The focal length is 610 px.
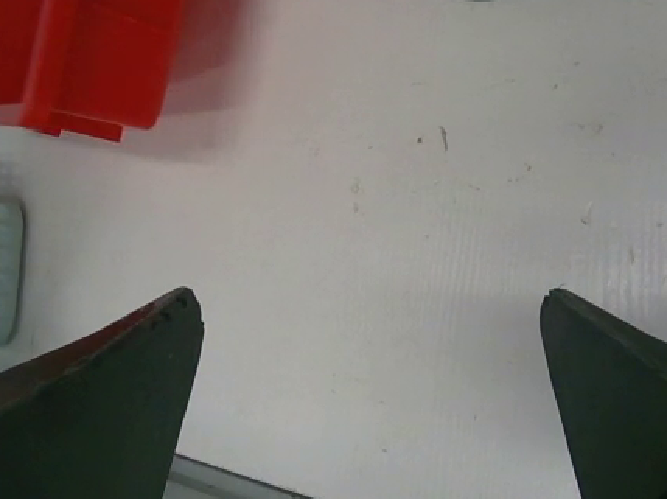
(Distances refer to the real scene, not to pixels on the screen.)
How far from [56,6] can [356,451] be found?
31.6 cm

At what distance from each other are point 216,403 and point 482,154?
0.260 metres

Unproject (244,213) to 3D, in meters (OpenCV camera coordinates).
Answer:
(-0.064, -0.026, 0.447)

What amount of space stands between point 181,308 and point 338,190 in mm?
274

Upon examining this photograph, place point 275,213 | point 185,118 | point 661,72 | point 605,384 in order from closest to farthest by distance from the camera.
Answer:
point 605,384
point 661,72
point 275,213
point 185,118

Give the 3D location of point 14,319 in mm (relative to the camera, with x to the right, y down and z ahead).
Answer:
(-305, 67, 602)

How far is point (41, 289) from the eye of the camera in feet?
1.914

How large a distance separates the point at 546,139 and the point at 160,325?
26.4cm

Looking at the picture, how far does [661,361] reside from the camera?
9.3 centimetres

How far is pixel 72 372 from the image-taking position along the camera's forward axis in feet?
0.307

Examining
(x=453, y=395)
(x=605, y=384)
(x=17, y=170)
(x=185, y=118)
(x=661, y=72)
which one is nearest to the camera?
(x=605, y=384)

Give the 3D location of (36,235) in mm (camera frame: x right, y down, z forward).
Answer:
(-283, -14, 595)

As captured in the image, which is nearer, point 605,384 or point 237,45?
point 605,384

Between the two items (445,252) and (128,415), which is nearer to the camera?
(128,415)

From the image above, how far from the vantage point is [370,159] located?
38.9 centimetres

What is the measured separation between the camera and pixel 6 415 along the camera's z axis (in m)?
0.076

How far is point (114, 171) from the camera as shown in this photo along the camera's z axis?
1.760 feet

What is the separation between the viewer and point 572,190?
31.6cm

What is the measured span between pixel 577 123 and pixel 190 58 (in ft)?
1.038

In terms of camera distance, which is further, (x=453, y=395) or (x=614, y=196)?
(x=453, y=395)

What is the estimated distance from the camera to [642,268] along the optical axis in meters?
0.293

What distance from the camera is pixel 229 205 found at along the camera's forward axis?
1.499 ft

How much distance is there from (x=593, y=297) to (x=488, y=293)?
0.057 m
